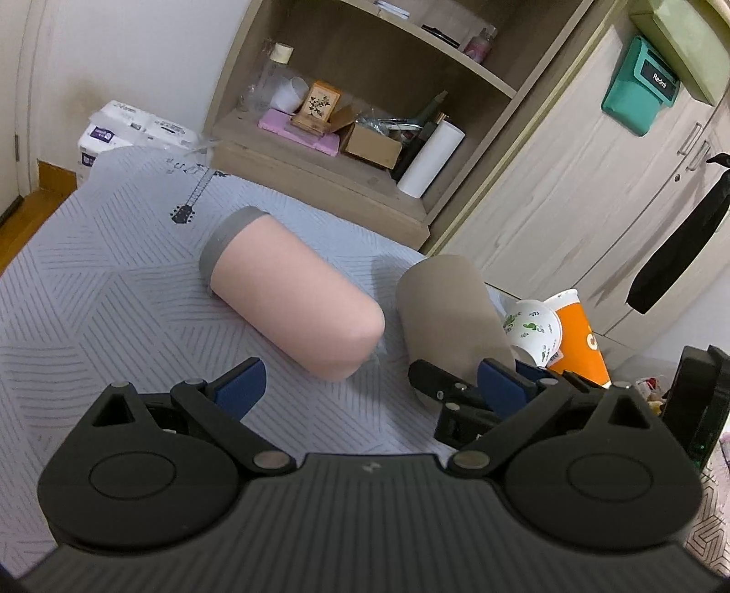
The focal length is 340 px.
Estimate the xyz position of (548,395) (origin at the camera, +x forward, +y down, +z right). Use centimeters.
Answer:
(8.3, 3.3, 5.1)

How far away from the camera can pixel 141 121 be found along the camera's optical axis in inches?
23.93

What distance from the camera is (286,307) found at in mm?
184

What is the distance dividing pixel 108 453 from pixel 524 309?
0.343 m

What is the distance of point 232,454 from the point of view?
60 millimetres

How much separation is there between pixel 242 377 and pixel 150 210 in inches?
7.49

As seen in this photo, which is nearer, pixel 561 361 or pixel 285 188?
pixel 561 361

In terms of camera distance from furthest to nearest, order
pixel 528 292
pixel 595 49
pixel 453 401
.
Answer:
pixel 528 292, pixel 595 49, pixel 453 401

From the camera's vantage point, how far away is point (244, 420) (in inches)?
6.55

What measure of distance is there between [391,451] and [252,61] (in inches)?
26.29

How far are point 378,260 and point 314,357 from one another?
0.164 metres

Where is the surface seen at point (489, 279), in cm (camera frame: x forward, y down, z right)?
(71.7, 0.0, 26.5)

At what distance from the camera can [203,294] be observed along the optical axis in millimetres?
207

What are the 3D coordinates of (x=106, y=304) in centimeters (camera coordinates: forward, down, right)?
(16.1, 1.5, -16.0)

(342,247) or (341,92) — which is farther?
(341,92)

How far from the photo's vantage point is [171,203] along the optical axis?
24.4 centimetres

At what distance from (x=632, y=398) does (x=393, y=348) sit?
202mm

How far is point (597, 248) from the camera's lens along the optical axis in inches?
25.95

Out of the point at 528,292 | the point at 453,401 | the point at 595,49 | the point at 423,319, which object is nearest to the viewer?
the point at 453,401

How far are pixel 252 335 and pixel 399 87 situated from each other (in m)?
0.742

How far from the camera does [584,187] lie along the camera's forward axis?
1.816 ft

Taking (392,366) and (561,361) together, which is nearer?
(392,366)

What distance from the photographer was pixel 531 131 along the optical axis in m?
0.491
